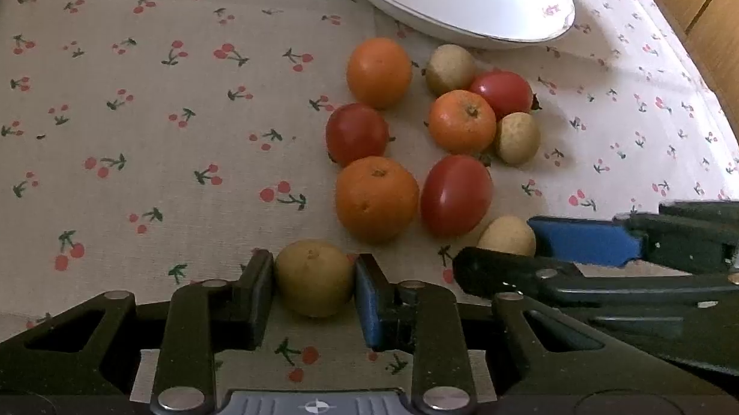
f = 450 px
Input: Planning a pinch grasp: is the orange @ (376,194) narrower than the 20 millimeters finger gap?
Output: no
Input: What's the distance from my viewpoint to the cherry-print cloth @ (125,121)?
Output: 200 millimeters
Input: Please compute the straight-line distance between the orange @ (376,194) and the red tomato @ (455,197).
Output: 36 millimeters
